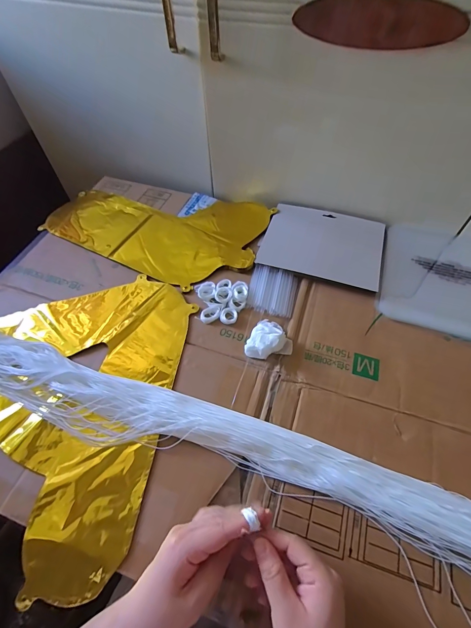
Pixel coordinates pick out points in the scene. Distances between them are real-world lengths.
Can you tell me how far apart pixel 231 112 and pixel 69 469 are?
57.4 cm

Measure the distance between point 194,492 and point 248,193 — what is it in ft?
1.748

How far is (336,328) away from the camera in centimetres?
45.1

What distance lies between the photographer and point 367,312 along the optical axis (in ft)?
1.531

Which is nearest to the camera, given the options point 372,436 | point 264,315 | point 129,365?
point 372,436

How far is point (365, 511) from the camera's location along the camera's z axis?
12.81 inches

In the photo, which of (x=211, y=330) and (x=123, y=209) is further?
(x=123, y=209)

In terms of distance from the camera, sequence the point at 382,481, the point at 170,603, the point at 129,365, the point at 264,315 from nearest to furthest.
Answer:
1. the point at 170,603
2. the point at 382,481
3. the point at 129,365
4. the point at 264,315

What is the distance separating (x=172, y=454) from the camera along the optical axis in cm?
35.6

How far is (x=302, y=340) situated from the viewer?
17.29 inches

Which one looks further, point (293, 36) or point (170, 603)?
point (293, 36)

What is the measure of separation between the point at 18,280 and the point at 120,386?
0.959ft

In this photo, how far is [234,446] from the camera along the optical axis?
1.145 ft

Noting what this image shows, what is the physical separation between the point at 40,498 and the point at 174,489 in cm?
14.6

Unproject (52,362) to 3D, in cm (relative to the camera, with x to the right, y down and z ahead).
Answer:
(-23.6, 6.3, 39.9)

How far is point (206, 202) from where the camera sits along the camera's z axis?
24.85 inches

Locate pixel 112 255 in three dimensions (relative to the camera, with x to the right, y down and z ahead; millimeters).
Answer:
(-214, -102, 539)

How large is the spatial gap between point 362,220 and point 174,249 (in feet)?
1.127

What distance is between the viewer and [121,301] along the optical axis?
1.536ft

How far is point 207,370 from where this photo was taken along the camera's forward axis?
0.415 meters

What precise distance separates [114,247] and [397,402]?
50.3 centimetres

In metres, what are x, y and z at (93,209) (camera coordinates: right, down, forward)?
(-0.283, -0.208, 0.617)

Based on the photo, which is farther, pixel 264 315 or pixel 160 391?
pixel 264 315
